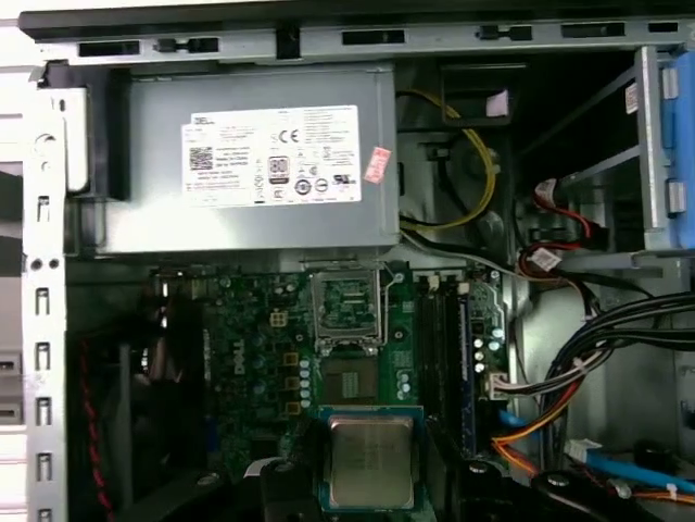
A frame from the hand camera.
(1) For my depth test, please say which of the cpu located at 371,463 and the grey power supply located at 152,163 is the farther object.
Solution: grey power supply
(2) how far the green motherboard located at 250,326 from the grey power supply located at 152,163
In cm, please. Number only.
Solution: 16.7
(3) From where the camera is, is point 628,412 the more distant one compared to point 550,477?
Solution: yes
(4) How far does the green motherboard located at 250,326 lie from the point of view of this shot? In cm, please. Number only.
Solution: 32.8
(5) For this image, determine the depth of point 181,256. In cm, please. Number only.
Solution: 21.7
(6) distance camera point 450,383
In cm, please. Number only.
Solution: 31.8
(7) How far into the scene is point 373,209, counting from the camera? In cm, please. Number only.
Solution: 18.7
